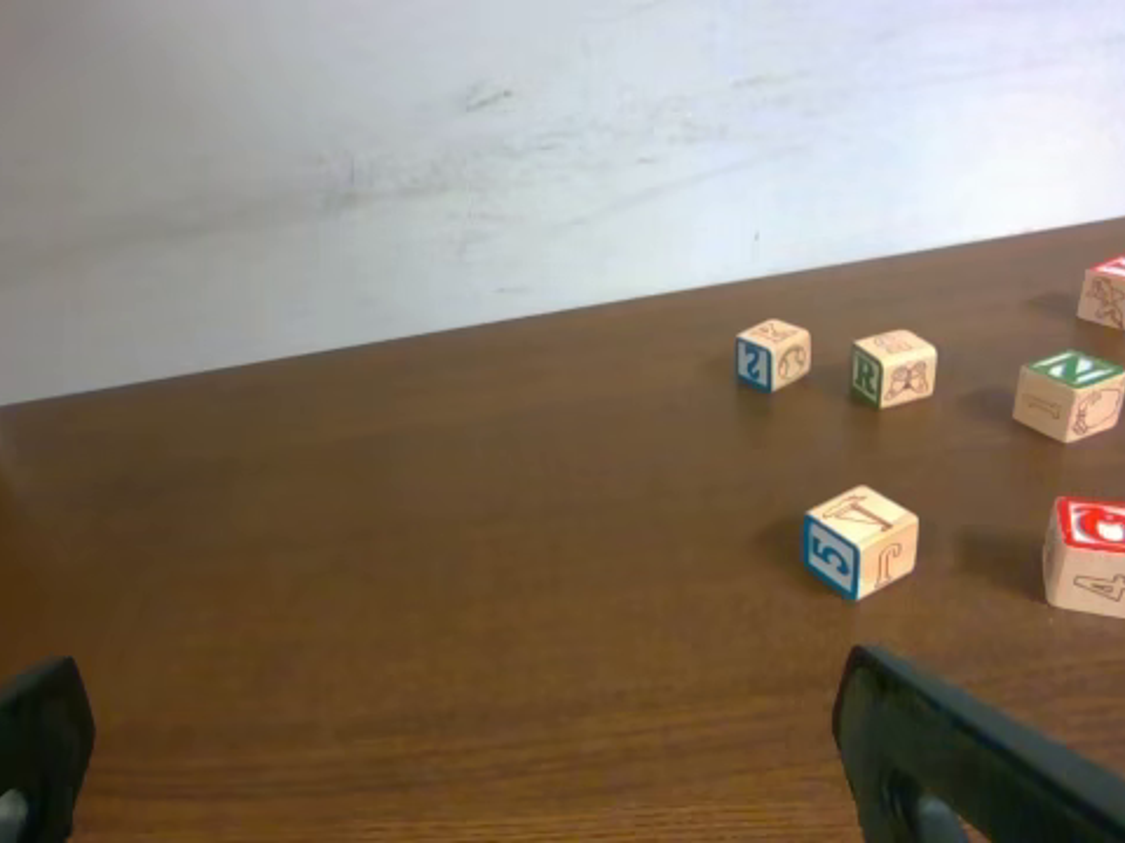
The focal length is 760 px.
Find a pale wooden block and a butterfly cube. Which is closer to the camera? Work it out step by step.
Pale wooden block: at (1109, 558), depth ≈ 26.5 cm
Butterfly cube: at (1072, 385), depth ≈ 34.9 cm
Compare the depths: 26.5 < 34.9
Closer: pale wooden block
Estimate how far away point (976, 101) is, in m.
0.52
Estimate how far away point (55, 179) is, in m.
0.60
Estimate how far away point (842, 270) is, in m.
0.57
